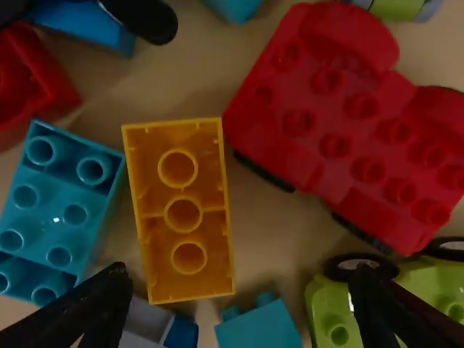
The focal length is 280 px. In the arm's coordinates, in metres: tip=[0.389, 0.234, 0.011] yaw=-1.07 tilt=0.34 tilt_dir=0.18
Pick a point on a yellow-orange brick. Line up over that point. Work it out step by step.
Yellow-orange brick: at (183, 210)
Going straight down, the gripper lands at: (237, 268)
Gap right in the picture ~ -0.019 m
Gap up in the picture ~ 0.021 m
Picture right, in the arm's axes = (cos(yaw), sin(yaw)) = (cos(-1.07), sin(-1.07)) = (0.480, -0.877)
Picture up, in the arm's axes = (-sin(yaw), cos(yaw)) = (0.877, 0.480)
Move = gap right * picture right + gap up * picture up = -0.019 * (0.480, -0.877) + 0.021 * (0.877, 0.480) = (0.009, 0.027) m
New position = tip + move = (0.389, 0.234) + (0.009, 0.027) = (0.398, 0.261) m
Length of the move = sqrt(0.009**2 + 0.027**2) = 0.028 m
Lined up before moving (within 0.02 m)? 0.028 >= 0.02, so no
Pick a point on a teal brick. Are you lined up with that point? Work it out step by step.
Teal brick: at (54, 210)
Going straight down, the gripper lands at: (237, 268)
Gap right in the picture ~ -0.061 m
Gap up in the picture ~ 0.023 m
Picture right, in the arm's axes = (cos(yaw), sin(yaw)) = (cos(-1.07), sin(-1.07)) = (0.480, -0.877)
Picture up, in the arm's axes = (-sin(yaw), cos(yaw)) = (0.877, 0.480)
Move = gap right * picture right + gap up * picture up = -0.061 * (0.480, -0.877) + 0.023 * (0.877, 0.480) = (-0.009, 0.065) m
New position = tip + move = (0.389, 0.234) + (-0.009, 0.065) = (0.380, 0.299) m
Length of the move = sqrt((-0.009)**2 + 0.065**2) = 0.066 m
Lined up (within 0.02 m)? 0.066 >= 0.02, so no
